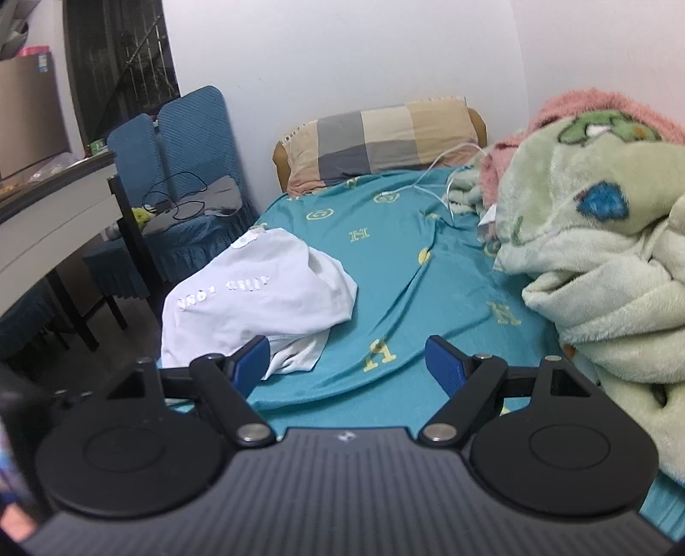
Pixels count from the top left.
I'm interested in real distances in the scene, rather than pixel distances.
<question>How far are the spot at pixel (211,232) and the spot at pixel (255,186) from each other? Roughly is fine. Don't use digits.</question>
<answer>Forty-three centimetres.</answer>
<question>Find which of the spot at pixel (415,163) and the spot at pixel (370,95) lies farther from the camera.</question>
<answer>The spot at pixel (370,95).</answer>
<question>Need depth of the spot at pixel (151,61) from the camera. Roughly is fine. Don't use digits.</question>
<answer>One hundred eighteen centimetres.</answer>
